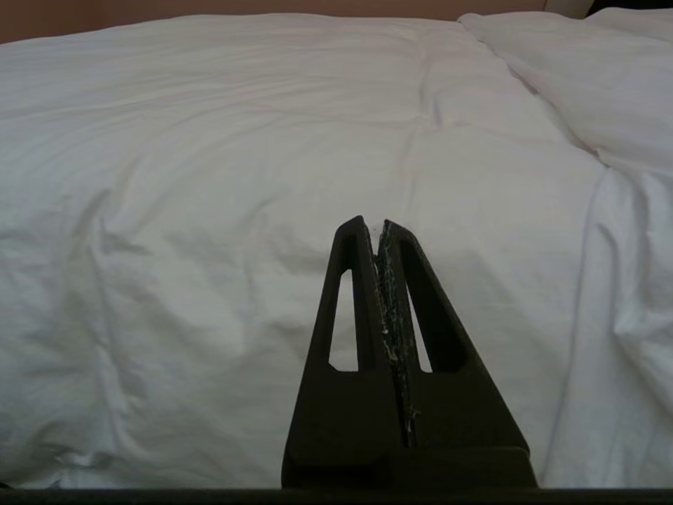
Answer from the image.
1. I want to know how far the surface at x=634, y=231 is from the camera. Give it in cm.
38.0 cm
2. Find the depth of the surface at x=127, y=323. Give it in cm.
44.1 cm
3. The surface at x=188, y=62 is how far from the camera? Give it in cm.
90.0 cm
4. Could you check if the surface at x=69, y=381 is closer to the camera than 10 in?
Nope
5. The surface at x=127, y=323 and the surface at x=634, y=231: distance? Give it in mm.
471 mm
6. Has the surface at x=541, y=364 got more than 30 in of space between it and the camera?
Nope
